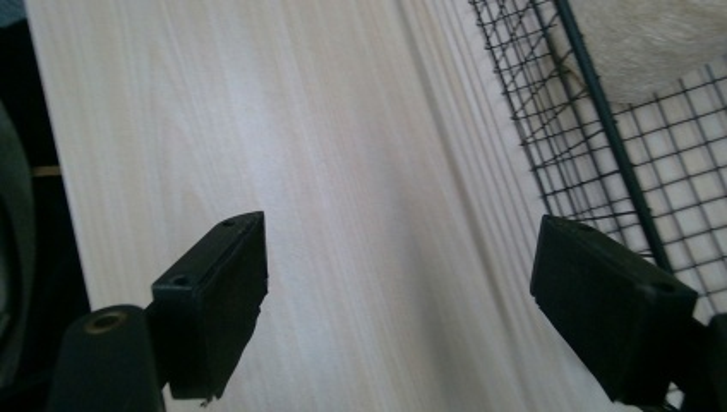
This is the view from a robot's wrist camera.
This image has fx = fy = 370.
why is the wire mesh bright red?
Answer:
it's not red, it's dark green or black
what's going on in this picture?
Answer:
an open black gripper is over a pale wood-grain surface, with a dark wire mesh basket or rack in the upper right and something beige and fuzzy by it.
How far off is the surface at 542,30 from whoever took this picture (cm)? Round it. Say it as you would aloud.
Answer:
eighteen centimetres
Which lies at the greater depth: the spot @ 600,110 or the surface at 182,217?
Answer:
the surface at 182,217
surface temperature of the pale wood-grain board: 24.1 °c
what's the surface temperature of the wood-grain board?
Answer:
24.1 °c
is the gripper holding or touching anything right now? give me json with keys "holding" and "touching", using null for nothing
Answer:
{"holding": null, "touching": null}
